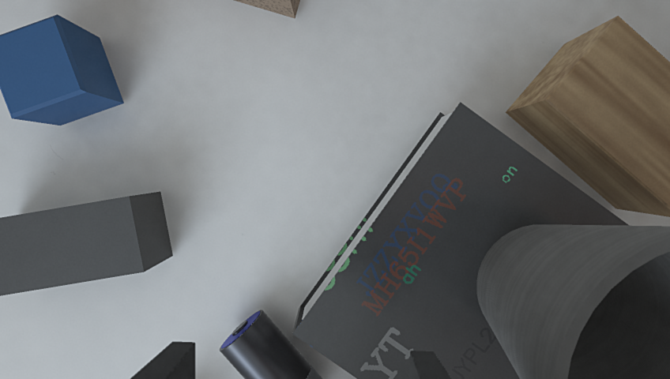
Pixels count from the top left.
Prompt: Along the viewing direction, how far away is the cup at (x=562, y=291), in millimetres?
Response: 101 mm, roughly.

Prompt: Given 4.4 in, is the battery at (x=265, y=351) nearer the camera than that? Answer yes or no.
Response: No

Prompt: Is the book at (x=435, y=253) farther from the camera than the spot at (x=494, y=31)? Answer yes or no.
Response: No

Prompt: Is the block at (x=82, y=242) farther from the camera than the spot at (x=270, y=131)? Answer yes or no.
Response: No

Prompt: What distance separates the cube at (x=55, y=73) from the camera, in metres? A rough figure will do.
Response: It's 0.17 m away.

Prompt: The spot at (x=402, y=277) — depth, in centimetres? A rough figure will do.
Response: That's 17 cm.

